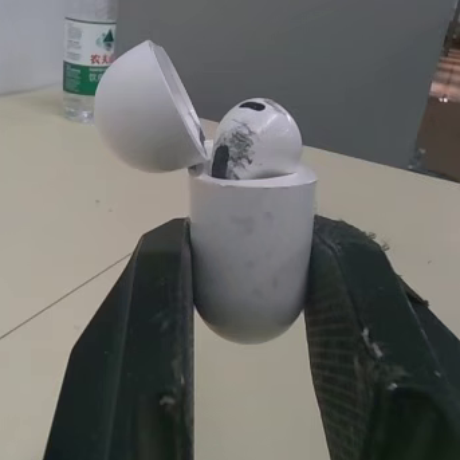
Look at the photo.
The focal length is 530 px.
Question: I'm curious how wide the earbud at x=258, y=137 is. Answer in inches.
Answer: 0.5

